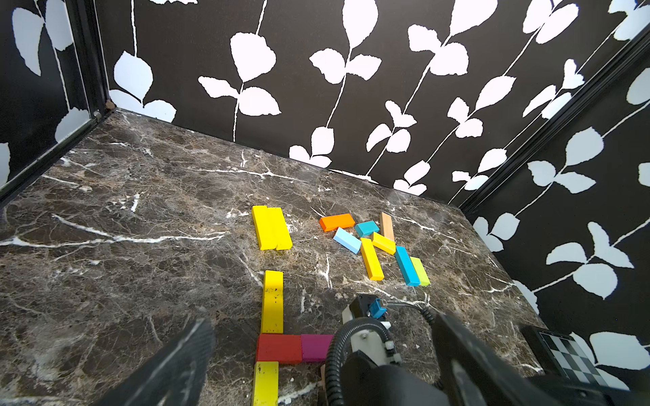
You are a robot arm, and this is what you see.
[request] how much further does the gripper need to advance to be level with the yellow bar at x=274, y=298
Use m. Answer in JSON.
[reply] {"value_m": 0.184}
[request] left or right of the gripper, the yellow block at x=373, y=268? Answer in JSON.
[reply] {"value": "right"}
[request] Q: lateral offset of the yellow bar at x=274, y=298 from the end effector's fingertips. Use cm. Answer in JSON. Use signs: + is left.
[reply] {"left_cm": 6.9}
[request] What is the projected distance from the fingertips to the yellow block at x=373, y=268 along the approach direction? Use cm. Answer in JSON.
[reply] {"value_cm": 29.9}
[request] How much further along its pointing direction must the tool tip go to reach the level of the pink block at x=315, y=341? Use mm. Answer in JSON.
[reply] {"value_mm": 142}
